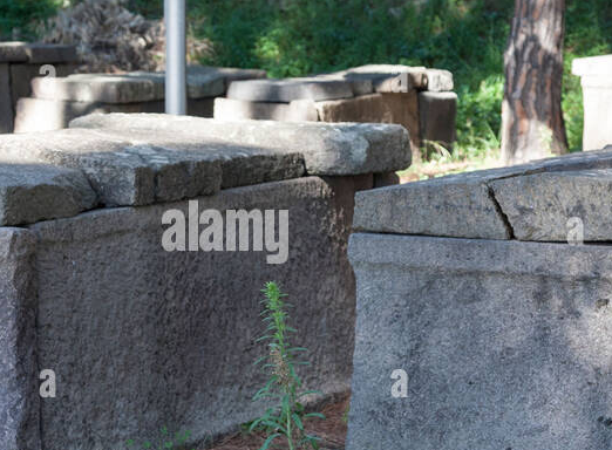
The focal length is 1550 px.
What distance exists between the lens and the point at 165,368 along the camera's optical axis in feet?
14.3

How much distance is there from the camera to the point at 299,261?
192 inches

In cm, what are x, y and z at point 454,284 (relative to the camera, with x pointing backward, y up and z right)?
(-360, -14, 34)

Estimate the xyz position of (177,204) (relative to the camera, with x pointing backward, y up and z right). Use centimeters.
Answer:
(-440, 6, -37)

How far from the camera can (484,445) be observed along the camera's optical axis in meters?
3.58

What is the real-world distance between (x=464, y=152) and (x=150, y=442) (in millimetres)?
6871

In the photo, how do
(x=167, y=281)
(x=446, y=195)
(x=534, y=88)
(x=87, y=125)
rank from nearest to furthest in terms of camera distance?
(x=446, y=195)
(x=167, y=281)
(x=87, y=125)
(x=534, y=88)

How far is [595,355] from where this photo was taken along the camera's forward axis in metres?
3.45

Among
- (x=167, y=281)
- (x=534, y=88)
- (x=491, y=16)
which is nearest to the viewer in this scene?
(x=167, y=281)

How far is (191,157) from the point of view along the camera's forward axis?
4.47 metres

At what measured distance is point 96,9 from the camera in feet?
48.2

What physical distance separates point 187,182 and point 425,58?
905 centimetres

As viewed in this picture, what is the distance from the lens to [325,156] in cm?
496

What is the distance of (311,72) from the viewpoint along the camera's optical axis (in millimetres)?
13389

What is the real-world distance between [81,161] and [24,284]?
0.60 meters

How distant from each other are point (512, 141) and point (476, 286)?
6.41 m

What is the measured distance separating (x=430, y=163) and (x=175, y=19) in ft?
13.7

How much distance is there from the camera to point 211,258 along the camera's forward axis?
4.52 meters

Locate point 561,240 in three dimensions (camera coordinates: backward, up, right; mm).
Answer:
(-3471, -36, 565)

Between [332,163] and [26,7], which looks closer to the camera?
[332,163]

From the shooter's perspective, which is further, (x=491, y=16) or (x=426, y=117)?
(x=491, y=16)

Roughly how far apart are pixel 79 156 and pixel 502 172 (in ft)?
4.28
